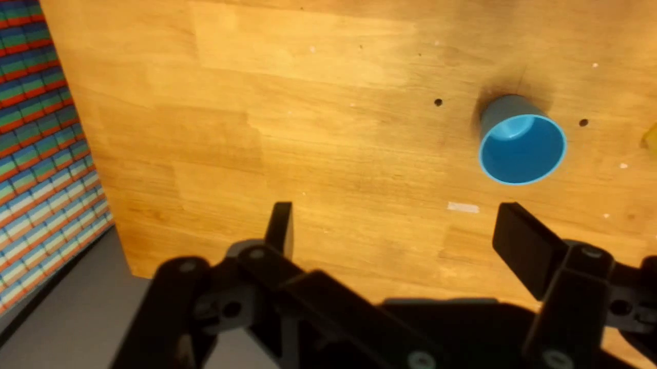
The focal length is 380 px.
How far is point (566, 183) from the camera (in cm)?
46.0
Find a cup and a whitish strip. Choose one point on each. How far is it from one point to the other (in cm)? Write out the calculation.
Cup: at (523, 145), depth ≈ 43.7 cm
Whitish strip: at (457, 206), depth ≈ 51.8 cm
Difference in the image plane ≈ 9.1 cm
Depth difference = 51.8 − 43.7 = 8.1 cm
Total distance = √(difference in the image plane² + depth difference²) = √(9.1² + 8.1²) = 12.2 cm
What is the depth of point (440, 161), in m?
0.492
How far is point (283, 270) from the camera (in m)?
0.105
